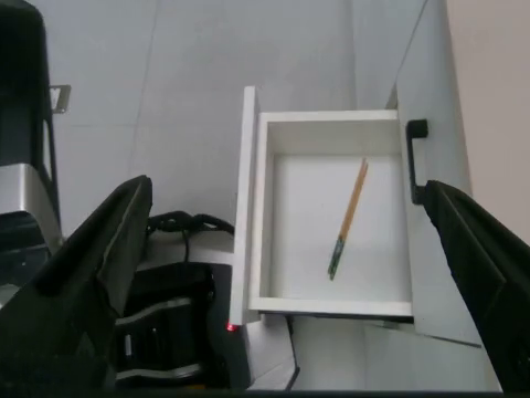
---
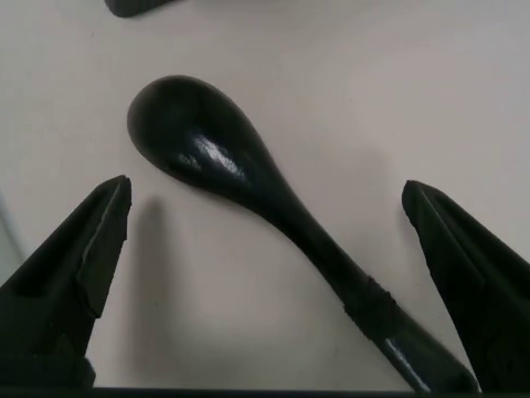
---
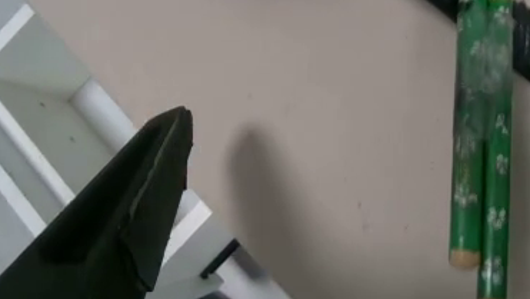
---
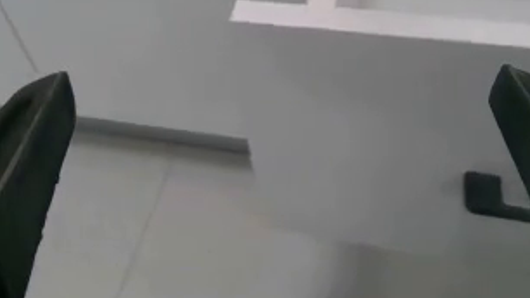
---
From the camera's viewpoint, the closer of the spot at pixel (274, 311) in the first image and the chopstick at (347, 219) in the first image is the spot at pixel (274, 311) in the first image.
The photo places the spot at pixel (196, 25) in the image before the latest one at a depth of 19.3 centimeters.
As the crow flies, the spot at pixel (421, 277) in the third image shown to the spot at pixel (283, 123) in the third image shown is 7.4 centimeters.
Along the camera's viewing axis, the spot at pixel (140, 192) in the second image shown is 17.2 centimeters out.
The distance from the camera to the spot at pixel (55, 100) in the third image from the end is 17.7 centimeters.
